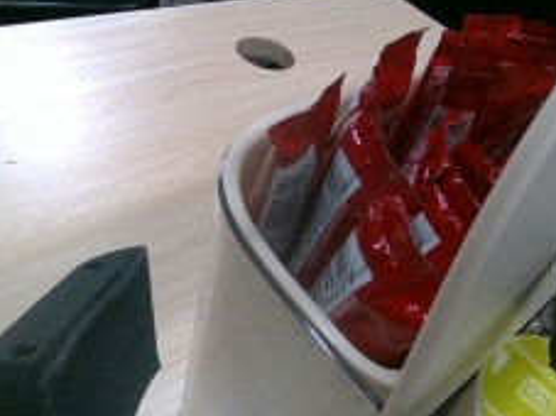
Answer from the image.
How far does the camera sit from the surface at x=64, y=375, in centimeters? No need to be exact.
7 cm
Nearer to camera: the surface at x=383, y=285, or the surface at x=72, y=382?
The surface at x=72, y=382
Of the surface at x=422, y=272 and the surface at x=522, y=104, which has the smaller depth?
The surface at x=422, y=272
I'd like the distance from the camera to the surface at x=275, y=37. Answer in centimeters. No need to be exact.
47 cm
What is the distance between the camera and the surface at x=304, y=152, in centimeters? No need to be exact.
11 cm
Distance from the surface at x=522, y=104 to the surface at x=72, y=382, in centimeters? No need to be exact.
14 cm
